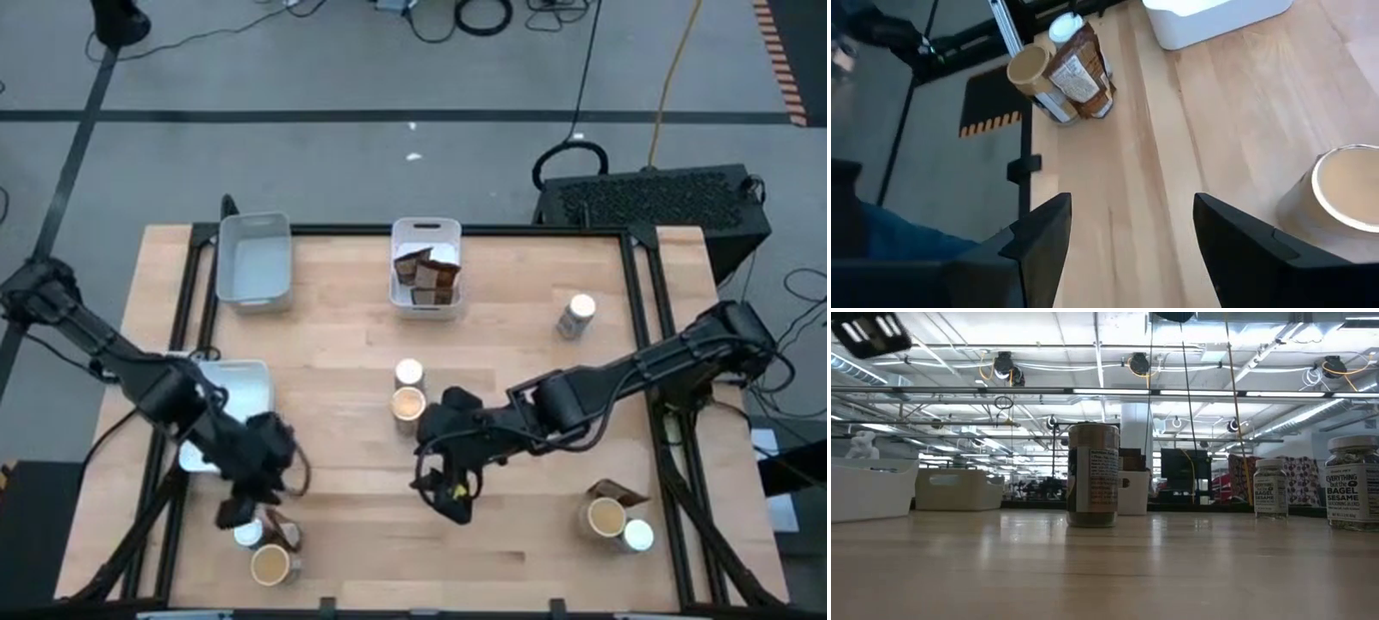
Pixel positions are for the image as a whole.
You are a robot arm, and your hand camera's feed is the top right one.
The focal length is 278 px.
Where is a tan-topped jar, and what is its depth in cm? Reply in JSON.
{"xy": [1345, 188], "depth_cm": 17.7}
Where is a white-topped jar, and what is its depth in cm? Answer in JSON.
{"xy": [1064, 25], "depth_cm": 33.2}
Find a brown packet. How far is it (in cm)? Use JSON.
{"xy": [1079, 69], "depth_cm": 32.4}
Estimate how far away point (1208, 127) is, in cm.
33.7
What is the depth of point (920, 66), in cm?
55.4
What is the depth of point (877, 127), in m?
2.142
